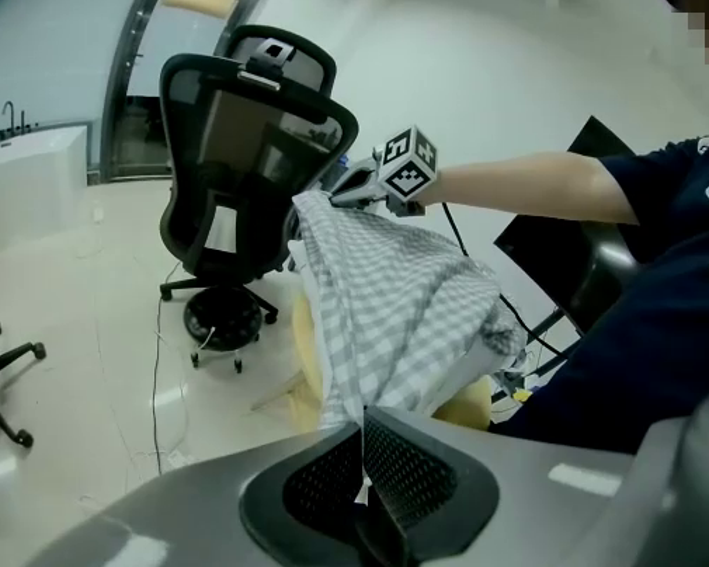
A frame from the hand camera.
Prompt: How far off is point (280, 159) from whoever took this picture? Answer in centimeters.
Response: I'd say 54.2 centimetres.

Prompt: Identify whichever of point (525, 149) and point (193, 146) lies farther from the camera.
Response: Point (525, 149) is further.

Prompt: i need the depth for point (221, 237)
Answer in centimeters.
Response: It's about 61.8 centimetres away.

